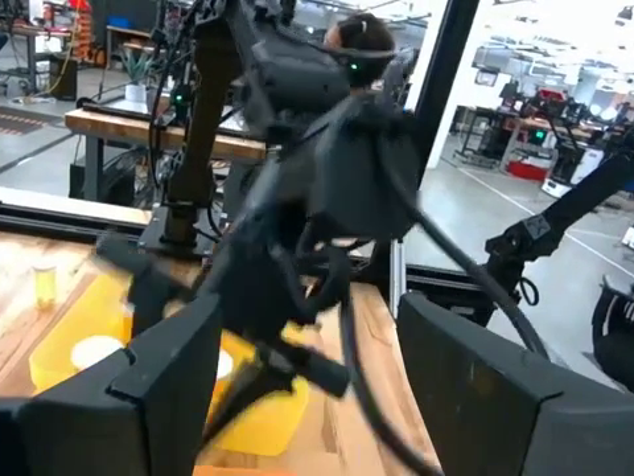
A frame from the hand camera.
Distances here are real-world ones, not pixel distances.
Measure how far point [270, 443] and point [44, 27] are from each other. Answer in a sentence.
It comes to 5.6 m.
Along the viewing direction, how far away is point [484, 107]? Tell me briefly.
Maybe 5.1 m.
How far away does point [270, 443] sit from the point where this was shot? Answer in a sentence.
It's about 0.4 m away.
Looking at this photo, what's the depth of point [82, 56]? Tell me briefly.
Looks like 4.6 m.
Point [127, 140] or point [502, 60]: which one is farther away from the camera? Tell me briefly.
Point [502, 60], I'd say.
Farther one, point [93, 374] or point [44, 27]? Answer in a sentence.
Point [44, 27] is the farther one.
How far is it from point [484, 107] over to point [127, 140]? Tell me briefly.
Approximately 4.5 m.
